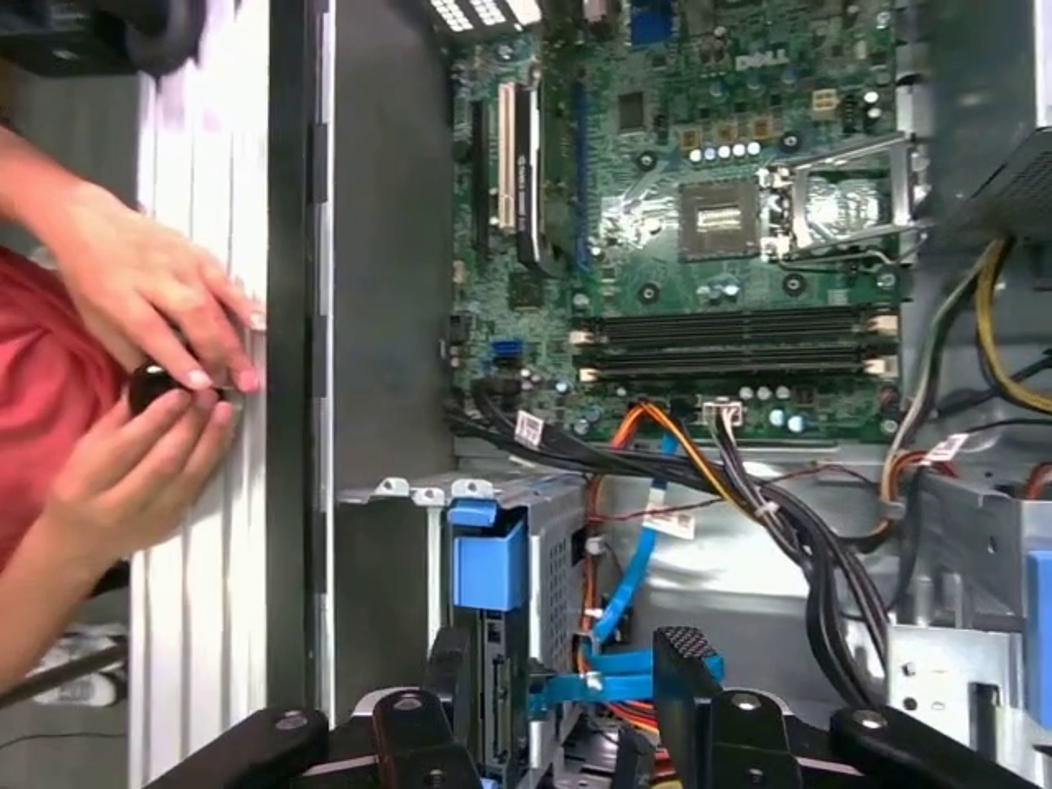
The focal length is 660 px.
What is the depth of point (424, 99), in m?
0.366
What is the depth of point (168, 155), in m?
0.513
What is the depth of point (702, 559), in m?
0.368
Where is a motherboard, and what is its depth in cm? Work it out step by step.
Position in the image: (678, 222)
Edge pixels: (454, 221), (903, 221)
Size in pixels = 903 - 454 = 449 px
Physical size ≈ 24.4 cm
Distance from the camera = focal length * physical size / size in pixels = 660 * 24.4 / 449 = 35.9 cm
